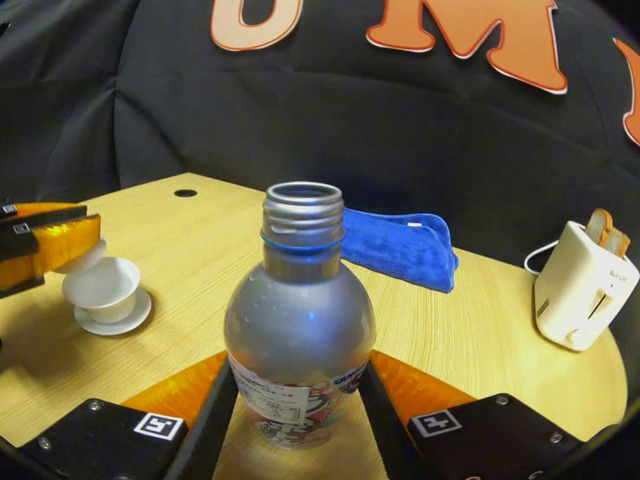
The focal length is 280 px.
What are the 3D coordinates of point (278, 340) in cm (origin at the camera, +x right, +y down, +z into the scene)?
(-1.2, 3.6, 8.1)

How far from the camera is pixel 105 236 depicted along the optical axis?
1.174ft

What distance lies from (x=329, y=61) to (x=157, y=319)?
506mm

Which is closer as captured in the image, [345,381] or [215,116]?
[345,381]

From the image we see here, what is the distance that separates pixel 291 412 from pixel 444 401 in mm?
62

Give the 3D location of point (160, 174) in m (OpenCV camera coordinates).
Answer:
(-0.474, -0.223, 0.714)

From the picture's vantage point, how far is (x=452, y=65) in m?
0.31

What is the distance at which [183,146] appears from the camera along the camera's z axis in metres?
0.64

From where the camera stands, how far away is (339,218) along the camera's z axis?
8.4 centimetres

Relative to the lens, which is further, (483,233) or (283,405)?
(483,233)

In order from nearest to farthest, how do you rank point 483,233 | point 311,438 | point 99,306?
point 311,438 < point 99,306 < point 483,233

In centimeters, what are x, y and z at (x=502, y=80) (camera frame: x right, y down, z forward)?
(29.0, -27.1, 28.6)

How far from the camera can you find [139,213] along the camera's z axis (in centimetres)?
45.1

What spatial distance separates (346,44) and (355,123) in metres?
0.17

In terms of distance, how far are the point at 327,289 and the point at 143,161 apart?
0.88 metres

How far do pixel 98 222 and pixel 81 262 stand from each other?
0.141 ft

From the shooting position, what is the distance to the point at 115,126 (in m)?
0.64

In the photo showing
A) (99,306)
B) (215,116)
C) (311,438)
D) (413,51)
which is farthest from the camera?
(215,116)

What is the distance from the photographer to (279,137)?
0.52 metres

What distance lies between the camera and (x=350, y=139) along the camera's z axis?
468mm

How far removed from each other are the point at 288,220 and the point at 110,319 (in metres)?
0.24

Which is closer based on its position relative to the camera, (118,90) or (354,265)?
(354,265)

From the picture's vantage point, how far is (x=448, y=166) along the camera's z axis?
41.9cm
